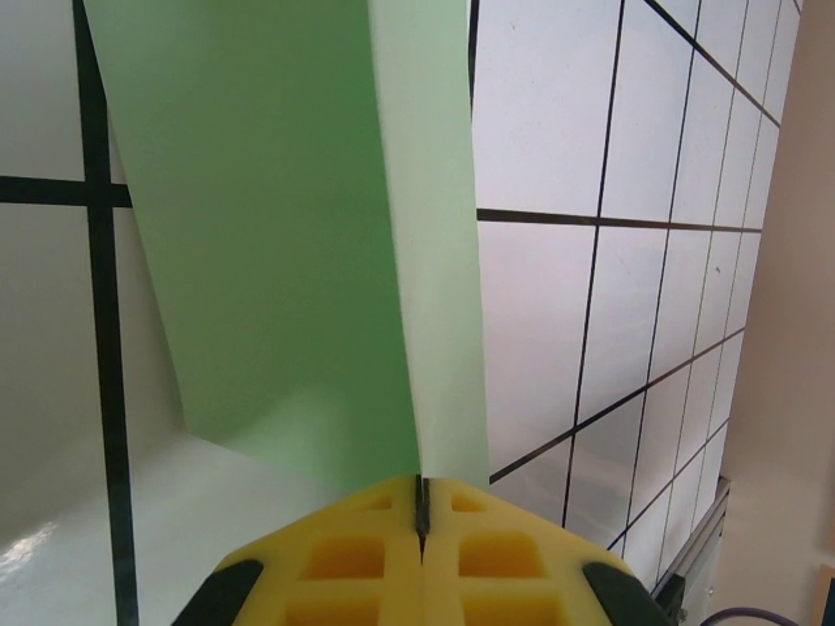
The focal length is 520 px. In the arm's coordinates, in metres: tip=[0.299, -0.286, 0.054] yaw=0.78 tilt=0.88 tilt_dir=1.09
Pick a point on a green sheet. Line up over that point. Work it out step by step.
Green sheet: pixel (244, 114)
Going straight down, the gripper lands at: (279, 432)
Gap right in the picture ≈ -0.018 m
Gap up in the picture ≈ 0.067 m
Picture right, in the arm's axes = (cos(yaw), sin(yaw)) = (cos(0.78), sin(0.78)) = (0.711, 0.703)
Picture up, in the arm's axes = (-sin(yaw), cos(yaw)) = (-0.703, 0.711)
Move = gap right × picture right + gap up × picture up = -0.018 × (0.711, 0.703) + 0.067 × (-0.703, 0.711) = (-0.060, 0.035) m
New position = tip + move = (0.299, -0.286) + (-0.060, 0.035) = (0.239, -0.251) m
Length of the move = √((-0.060)² + 0.035²) = 0.069 m
Already lined up (within 0.02 m)? 0.069 ≥ 0.02, so no
